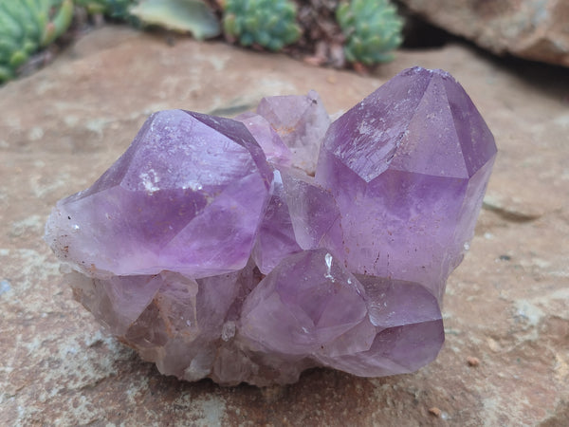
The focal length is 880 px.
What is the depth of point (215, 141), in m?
0.20
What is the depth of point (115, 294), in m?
0.21
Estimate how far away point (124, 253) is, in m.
0.20
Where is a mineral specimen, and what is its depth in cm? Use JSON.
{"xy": [284, 234], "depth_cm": 21.2}
